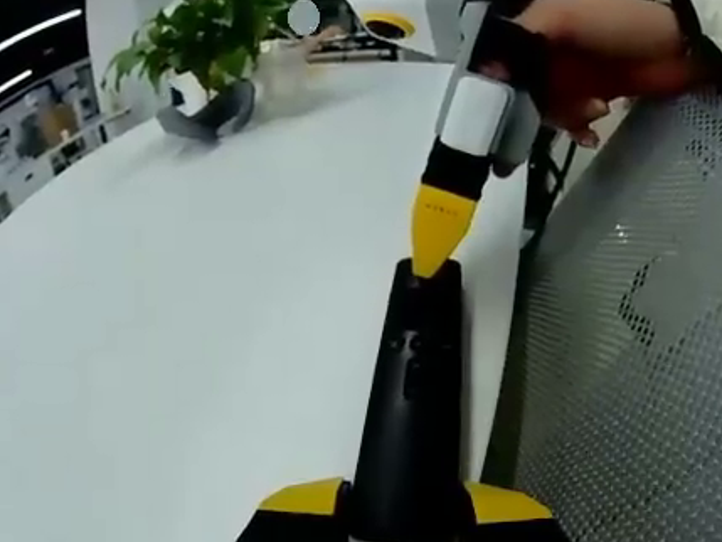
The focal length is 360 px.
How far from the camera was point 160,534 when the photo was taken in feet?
0.324

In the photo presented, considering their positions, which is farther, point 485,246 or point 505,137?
point 485,246

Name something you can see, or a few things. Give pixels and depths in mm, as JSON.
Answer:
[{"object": "white table", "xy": [155, 361], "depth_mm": 174}, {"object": "black remote control", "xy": [409, 414], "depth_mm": 110}, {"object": "potted plant", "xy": [202, 49], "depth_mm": 478}]

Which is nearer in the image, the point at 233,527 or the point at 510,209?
the point at 233,527

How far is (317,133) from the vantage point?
458 millimetres

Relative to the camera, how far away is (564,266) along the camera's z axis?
0.172 meters

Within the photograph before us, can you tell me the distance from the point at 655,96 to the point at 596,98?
41 mm

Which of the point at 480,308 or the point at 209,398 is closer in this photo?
the point at 209,398

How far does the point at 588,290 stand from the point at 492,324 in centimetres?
5.3

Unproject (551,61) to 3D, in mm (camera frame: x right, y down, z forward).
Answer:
(79, -96, 121)

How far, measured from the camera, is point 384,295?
197 millimetres

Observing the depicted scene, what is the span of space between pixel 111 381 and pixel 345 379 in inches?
5.60

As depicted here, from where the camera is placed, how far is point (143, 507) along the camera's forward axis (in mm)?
108

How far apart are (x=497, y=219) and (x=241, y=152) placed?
1.116 feet

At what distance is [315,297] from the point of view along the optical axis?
0.201 meters

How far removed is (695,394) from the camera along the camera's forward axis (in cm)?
6.6

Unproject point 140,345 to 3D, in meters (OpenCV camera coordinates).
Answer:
(-0.136, 0.041, 0.184)

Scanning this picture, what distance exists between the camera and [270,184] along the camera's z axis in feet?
1.097
